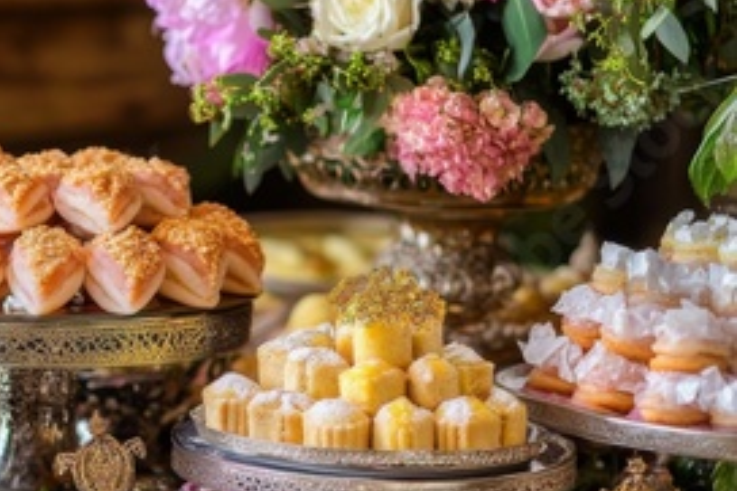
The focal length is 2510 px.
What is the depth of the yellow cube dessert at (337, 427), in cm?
219.9
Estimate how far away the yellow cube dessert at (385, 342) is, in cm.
227.9
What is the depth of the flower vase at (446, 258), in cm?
290.0
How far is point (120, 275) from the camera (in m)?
2.422
